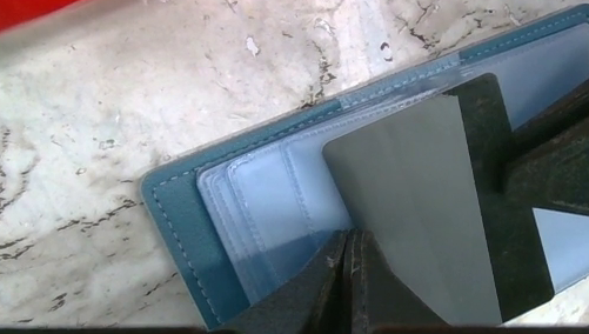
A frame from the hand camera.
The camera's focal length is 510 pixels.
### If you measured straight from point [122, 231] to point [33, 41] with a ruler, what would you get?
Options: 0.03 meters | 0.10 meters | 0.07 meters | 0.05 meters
0.05 meters

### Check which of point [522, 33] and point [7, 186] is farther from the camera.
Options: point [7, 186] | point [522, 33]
point [522, 33]

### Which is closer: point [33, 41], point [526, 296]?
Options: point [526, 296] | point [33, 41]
point [33, 41]

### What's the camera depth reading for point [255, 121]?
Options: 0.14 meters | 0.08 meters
0.14 meters

